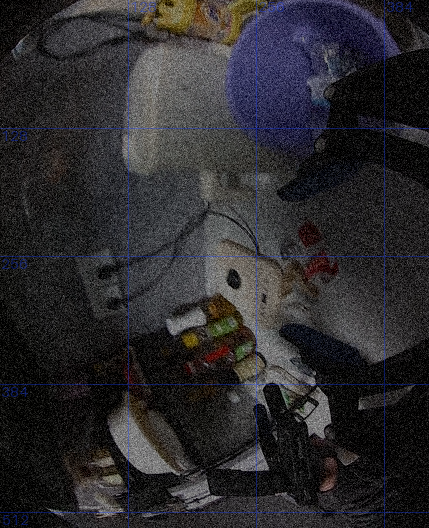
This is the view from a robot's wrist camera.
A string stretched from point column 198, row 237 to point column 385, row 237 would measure 43.4 cm.
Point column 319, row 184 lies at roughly 8.6 cm from the camera.
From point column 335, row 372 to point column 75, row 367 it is 67.5 cm.
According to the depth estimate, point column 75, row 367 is 42.8 cm from the camera.
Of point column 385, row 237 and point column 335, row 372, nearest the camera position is point column 335, row 372.
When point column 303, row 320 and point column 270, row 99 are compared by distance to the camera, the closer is point column 270, row 99.
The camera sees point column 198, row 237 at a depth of 53.2 cm.
